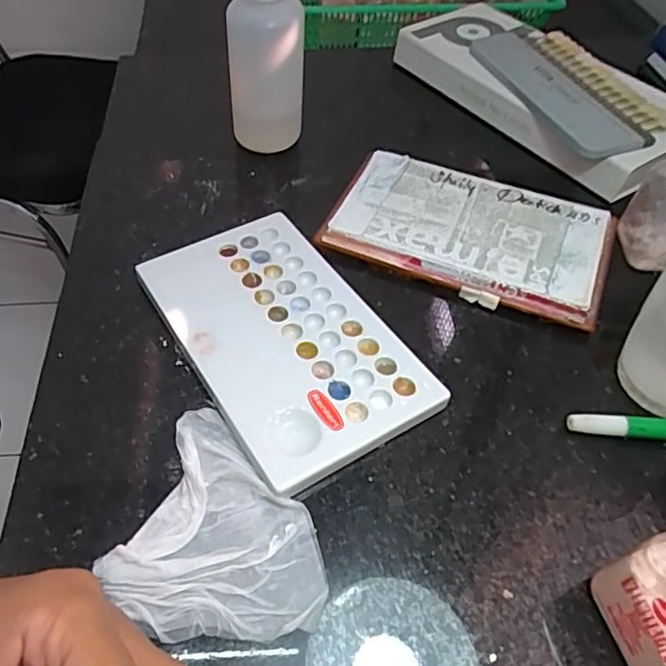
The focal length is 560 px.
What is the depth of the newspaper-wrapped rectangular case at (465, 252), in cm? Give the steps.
Edges: (335, 205), (606, 278)
Physical span: about 16.2 cm
Span in the image = sqrt((606 - 335)^2 + (278 - 205)^2) = 281 px
Distance = focal length * physical span / span in the image = 560 * 16.2 / 281 = 32.3 cm
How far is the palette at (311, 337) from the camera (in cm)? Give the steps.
Edges: (228, 230), (366, 454)
Physical span: about 13.4 cm
Span in the image = sqrt((366 - 228)^2 + (454 - 230)^2) = 263 px
Distance = focal length * physical span / span in the image = 560 * 13.4 / 263 = 28.5 cm
